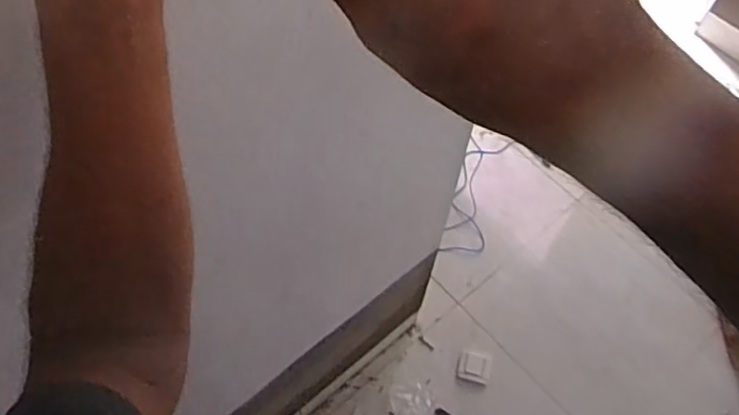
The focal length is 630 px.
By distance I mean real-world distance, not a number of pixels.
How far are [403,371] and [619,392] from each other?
530 mm

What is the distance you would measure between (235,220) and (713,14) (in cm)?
237.9

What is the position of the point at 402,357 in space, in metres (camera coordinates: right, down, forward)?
(0.086, 0.391, 1.636)

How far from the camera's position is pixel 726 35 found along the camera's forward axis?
7.480 ft

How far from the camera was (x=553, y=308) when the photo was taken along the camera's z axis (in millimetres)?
1664

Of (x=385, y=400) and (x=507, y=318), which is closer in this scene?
(x=385, y=400)

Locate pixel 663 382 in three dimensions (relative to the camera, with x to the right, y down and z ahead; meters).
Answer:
(0.673, 0.402, 1.440)

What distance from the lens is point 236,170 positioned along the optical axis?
58.1 centimetres

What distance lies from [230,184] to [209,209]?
3.0 centimetres

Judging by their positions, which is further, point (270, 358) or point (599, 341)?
point (599, 341)

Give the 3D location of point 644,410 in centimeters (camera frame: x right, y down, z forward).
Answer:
(65.1, 48.1, 148.8)

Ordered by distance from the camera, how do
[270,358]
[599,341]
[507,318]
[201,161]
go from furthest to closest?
1. [507,318]
2. [599,341]
3. [270,358]
4. [201,161]

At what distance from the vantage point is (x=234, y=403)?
91.2cm

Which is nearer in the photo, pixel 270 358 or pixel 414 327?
pixel 270 358

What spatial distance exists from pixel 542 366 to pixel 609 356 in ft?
0.616

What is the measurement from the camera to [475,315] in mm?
1799

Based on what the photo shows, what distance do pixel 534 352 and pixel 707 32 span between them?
1.494 metres

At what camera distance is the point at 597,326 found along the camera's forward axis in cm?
157.2

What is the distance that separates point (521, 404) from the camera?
171.7 cm

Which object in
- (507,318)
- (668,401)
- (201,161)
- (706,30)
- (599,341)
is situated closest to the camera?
(201,161)

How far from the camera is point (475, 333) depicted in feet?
5.633

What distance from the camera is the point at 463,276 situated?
5.953 feet

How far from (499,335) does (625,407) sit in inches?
14.34
